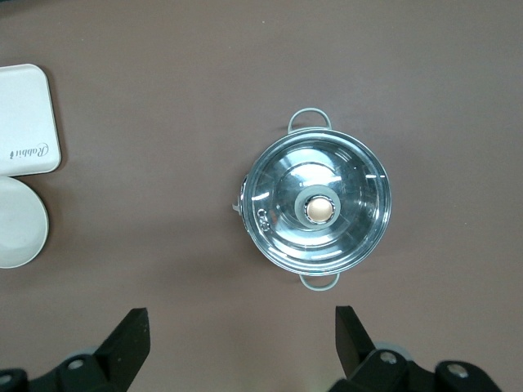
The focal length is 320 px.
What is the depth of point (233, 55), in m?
0.618
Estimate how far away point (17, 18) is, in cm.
63.3
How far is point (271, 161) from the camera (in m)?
0.556
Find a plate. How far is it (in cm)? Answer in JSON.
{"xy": [24, 222], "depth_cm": 67.0}
